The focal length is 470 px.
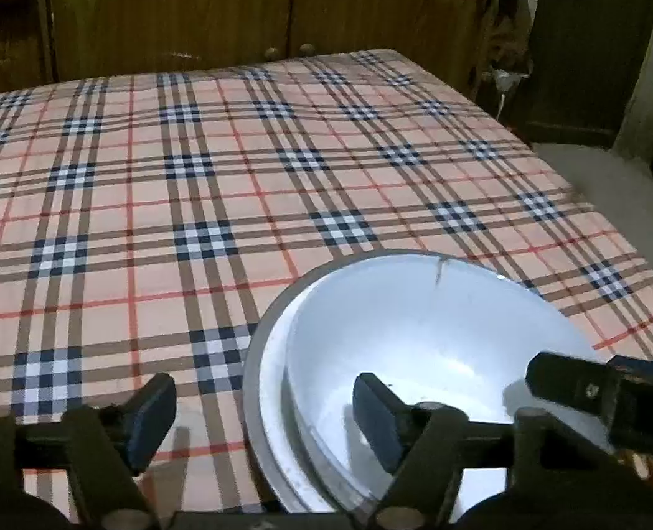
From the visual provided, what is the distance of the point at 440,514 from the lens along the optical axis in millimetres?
63

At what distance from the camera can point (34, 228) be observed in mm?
278

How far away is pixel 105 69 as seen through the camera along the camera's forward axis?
603mm

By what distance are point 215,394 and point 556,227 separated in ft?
1.05

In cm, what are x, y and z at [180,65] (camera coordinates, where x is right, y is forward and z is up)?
(-21.6, 64.2, 30.9)

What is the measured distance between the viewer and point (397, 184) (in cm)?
39.0

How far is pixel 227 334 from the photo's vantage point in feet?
0.79

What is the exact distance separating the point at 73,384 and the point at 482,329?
0.643 ft

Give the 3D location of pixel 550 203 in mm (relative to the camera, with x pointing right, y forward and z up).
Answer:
(213, 401, 58)

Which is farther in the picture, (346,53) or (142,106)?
(346,53)

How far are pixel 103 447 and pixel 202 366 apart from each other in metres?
0.15

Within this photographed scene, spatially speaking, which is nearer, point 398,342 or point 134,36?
point 398,342

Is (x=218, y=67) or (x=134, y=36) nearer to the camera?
(x=134, y=36)

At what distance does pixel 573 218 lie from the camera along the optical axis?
389 mm

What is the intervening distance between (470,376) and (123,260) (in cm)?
21.0

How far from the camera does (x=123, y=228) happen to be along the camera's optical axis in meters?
0.29

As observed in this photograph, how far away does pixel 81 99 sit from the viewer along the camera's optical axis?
17.09 inches
